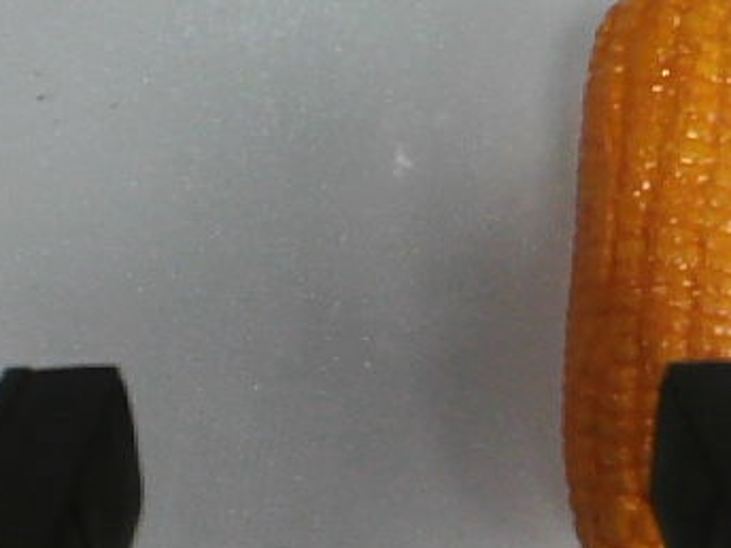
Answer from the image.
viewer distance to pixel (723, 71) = 8.6 inches.
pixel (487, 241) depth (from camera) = 10.3 inches.
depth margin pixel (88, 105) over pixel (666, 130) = 2.4 inches.
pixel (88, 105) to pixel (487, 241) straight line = 4.5 inches.
